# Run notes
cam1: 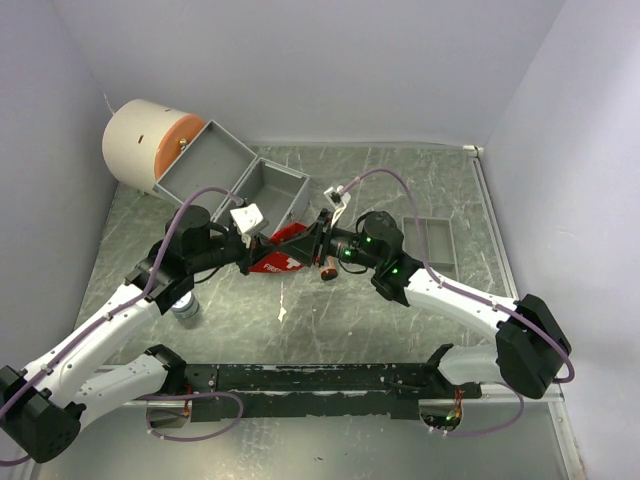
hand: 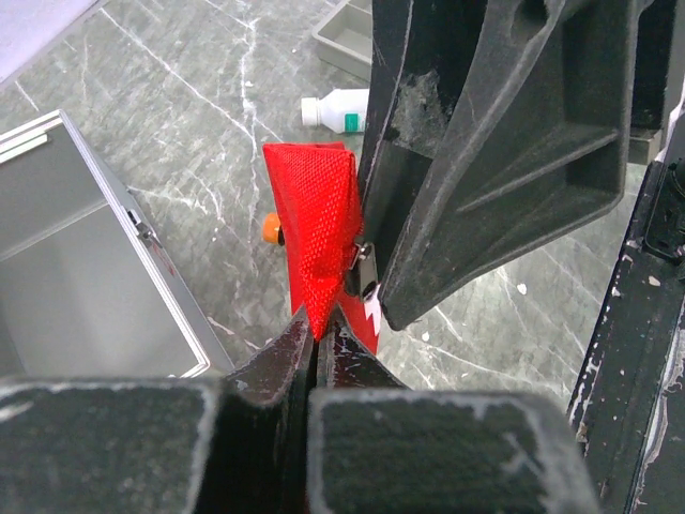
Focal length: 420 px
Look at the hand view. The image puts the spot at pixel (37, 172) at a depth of 35.8 centimeters.
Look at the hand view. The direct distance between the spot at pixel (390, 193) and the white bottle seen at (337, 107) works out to 33.8 centimeters.
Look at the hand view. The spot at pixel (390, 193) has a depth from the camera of 13.1 centimeters.
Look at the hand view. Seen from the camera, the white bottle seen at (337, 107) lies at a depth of 43.9 centimeters.
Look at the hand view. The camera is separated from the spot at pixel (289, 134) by 47.3 centimeters.
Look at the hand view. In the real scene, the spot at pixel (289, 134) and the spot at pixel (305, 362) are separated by 41.9 centimeters, point to point.
